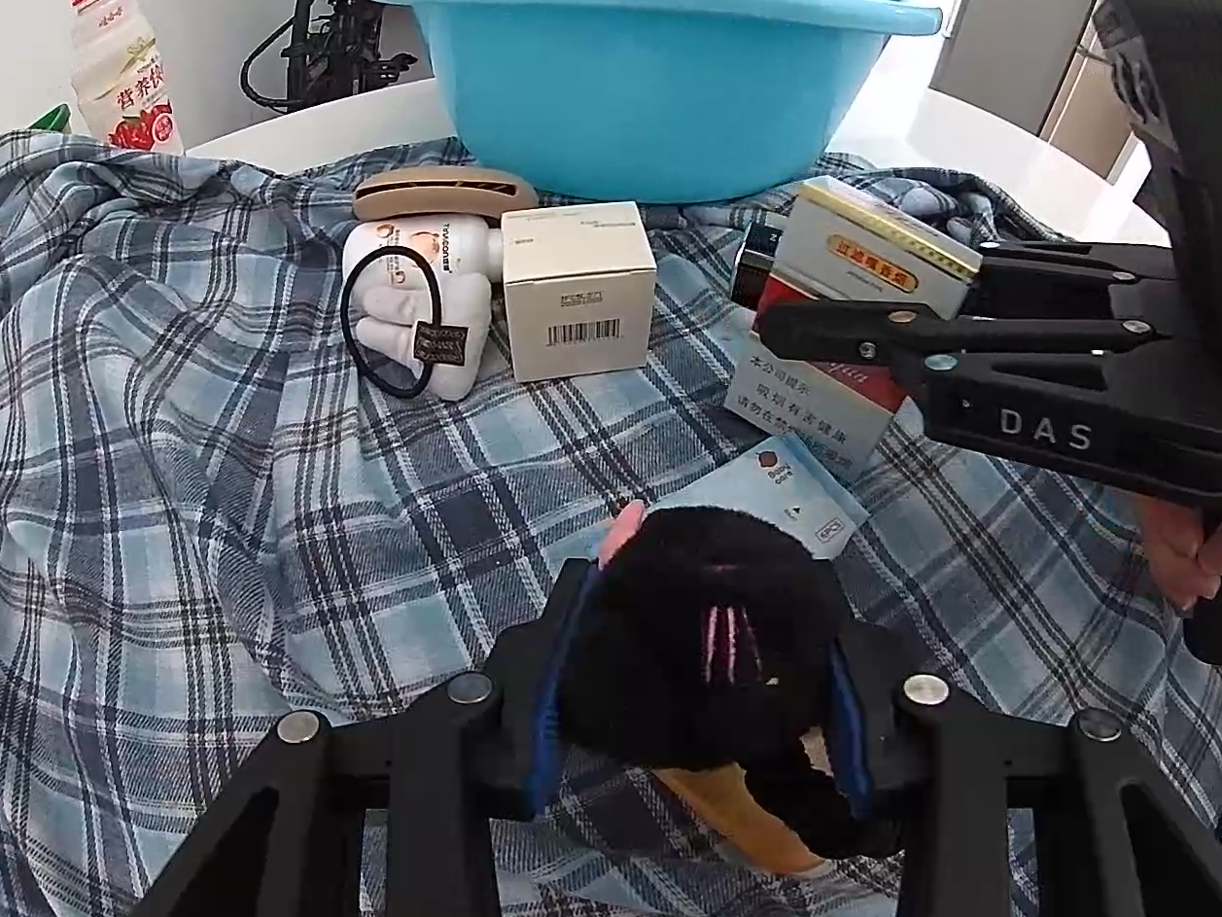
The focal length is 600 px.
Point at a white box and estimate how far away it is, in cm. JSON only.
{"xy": [579, 273], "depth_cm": 18.4}
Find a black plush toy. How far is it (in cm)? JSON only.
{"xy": [698, 664], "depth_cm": 8.4}
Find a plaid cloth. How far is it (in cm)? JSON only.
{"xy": [206, 409], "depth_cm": 17.0}
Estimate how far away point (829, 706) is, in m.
0.084
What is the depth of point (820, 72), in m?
0.216
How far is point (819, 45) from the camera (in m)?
0.198
